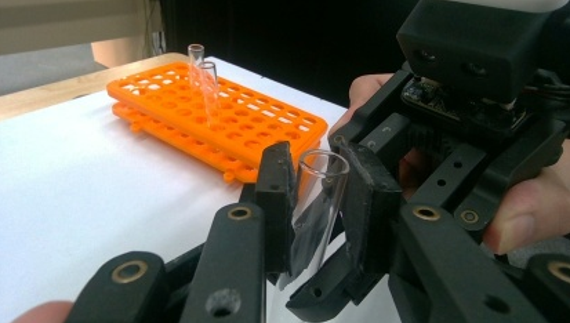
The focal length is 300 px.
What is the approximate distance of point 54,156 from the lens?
310mm

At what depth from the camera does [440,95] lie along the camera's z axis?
0.126 m

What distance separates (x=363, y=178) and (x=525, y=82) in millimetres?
76

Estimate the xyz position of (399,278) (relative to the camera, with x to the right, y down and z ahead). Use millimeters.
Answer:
(28, 29, 73)

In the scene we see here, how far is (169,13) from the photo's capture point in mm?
1315

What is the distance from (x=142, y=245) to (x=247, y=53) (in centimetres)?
121.8

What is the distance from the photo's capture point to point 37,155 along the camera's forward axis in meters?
0.307

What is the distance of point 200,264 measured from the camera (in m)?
0.056

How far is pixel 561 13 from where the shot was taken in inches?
3.49

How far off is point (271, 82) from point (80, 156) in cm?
32.2

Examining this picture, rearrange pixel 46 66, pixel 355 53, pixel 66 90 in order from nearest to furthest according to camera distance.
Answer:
1. pixel 66 90
2. pixel 355 53
3. pixel 46 66

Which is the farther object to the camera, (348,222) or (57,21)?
(57,21)

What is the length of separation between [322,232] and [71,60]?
8.182ft

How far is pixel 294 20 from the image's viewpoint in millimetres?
1118

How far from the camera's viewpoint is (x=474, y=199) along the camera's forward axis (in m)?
0.104

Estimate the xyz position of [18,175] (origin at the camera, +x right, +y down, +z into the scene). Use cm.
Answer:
(-25.2, 1.4, 28.1)

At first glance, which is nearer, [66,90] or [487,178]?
[487,178]
